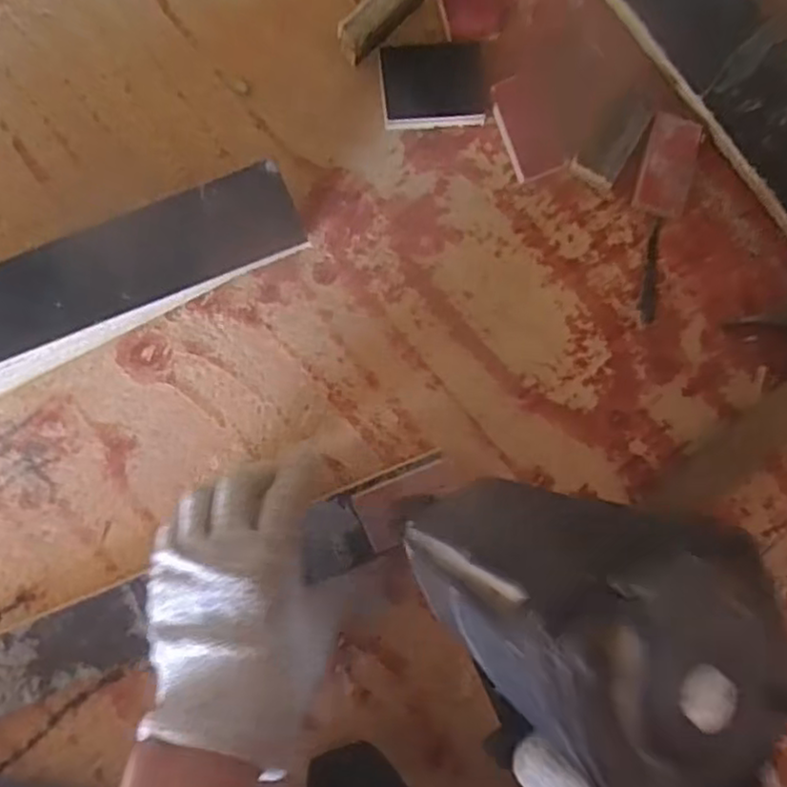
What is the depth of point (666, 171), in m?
0.449
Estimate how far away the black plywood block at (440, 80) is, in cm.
44.4
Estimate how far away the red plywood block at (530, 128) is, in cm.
45.3
